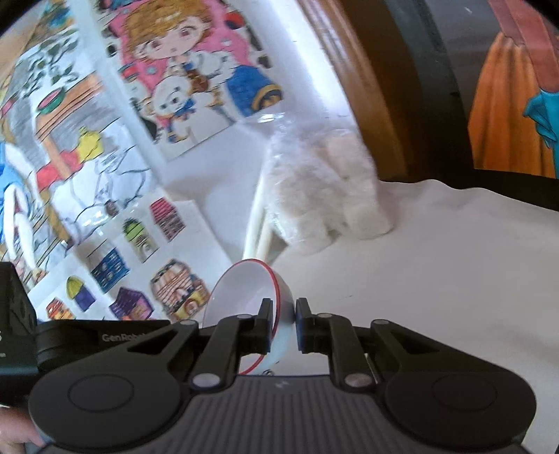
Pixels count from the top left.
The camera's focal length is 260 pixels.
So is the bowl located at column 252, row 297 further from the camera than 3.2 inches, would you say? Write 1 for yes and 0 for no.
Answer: 1
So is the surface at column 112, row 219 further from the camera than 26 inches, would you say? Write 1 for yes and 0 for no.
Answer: 0
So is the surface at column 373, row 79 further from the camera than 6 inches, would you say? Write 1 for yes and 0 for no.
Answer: 1
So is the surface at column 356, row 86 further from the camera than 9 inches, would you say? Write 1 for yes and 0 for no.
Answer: 1
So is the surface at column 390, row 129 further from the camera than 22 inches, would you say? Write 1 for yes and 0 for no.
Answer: 0
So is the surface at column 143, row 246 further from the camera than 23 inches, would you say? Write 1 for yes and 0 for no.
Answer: 0
